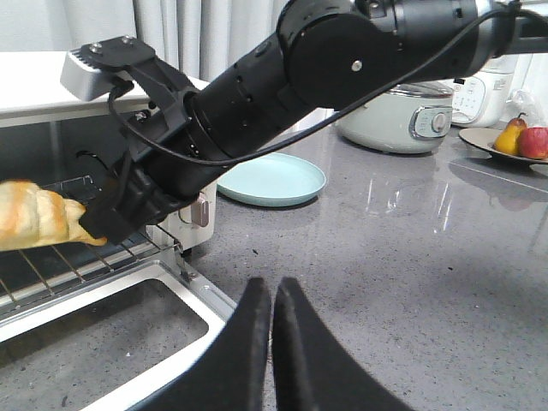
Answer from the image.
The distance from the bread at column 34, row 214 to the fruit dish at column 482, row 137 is 93.8 cm.
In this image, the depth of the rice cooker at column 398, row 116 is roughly 83.2 cm.
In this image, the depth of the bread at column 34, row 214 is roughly 29.9 cm.
